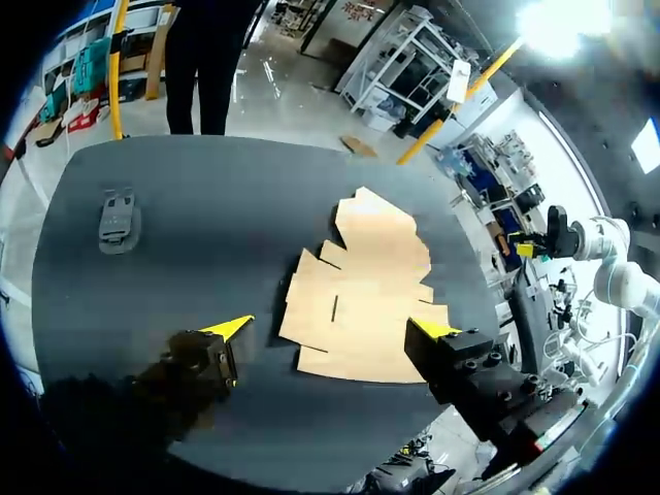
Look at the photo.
[request] How far back from the lens is the spot at (x=444, y=120)?
[reply] Approx. 0.87m
[request] How far does the camera sit from the spot at (x=322, y=121)?
[reply] Approx. 2.14m
[request] What is the distance between the camera and the spot at (x=320, y=244)?
[reply] Approx. 0.37m
[request] What's the distance from my viewpoint to the spot at (x=469, y=232)?
[reply] Approx. 2.72m
[request] Tell me which of the spot at (x=224, y=171) and the spot at (x=491, y=167) sits nearer to the lens.
[reply] The spot at (x=224, y=171)
[request] How far off is the spot at (x=497, y=109) from whoever took this picture?
[reply] Approx. 2.79m
[request] What's the 3D distance the spot at (x=491, y=167) to the spot at (x=444, y=120)?
[reply] Approx. 3.56m
